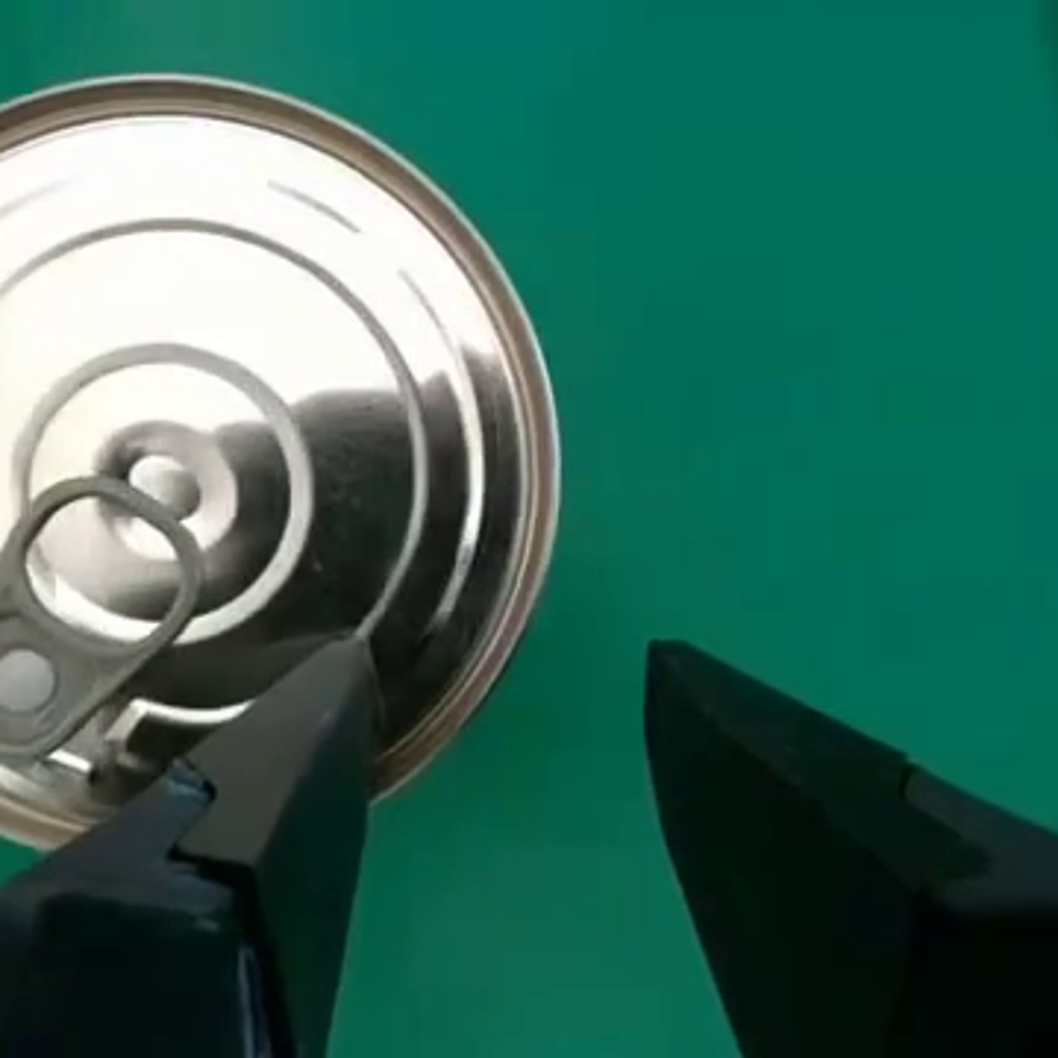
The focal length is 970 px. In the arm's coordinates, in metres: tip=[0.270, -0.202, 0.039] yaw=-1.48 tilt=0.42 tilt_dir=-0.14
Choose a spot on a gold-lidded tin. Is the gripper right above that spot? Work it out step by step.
Gold-lidded tin: at (151, 292)
Where the gripper would land: (470, 676)
Gap right in the image ≈ -0.043 m
Gap up in the image ≈ 0.051 m
Image right, in the arm's axes = (cos(yaw), sin(yaw)) = (cos(-1.48), sin(-1.48)) = (0.091, -0.996)
Image up, in the arm's axes = (-sin(yaw), cos(yaw)) = (0.996, 0.091)
Move = gap right × image right + gap up × image up = -0.043 × (0.091, -0.996) + 0.051 × (0.996, 0.091) = (0.047, 0.047) m
New position = tip + move = (0.270, -0.202) + (0.047, 0.047) = (0.317, -0.155) m
Distance to move = √(0.047² + 0.047²) = 0.066 m
Lined up (within 0.02 m)? 0.066 ≥ 0.02, so no
